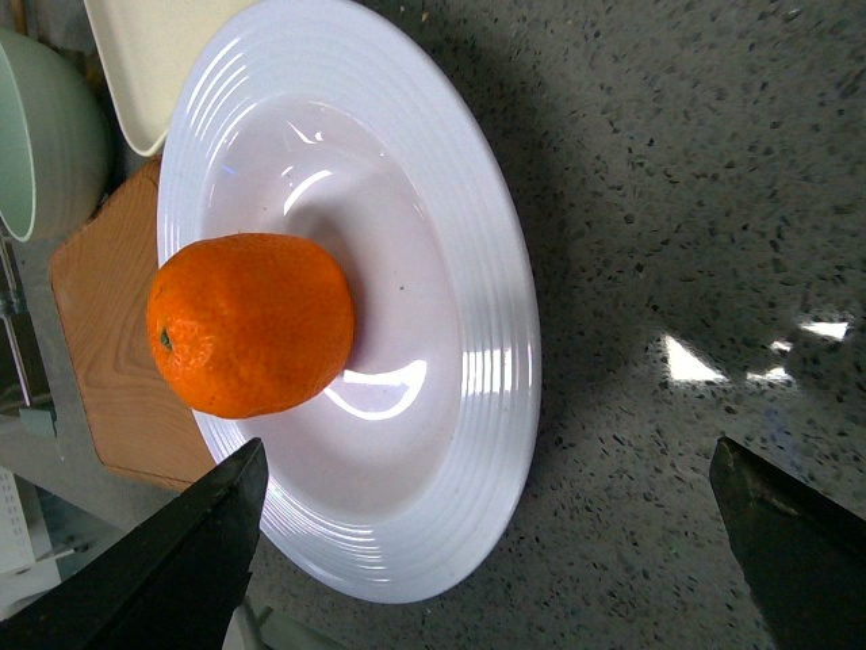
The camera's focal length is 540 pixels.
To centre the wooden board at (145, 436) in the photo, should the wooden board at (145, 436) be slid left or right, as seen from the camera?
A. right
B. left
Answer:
A.
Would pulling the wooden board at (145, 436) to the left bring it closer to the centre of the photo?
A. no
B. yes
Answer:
A.
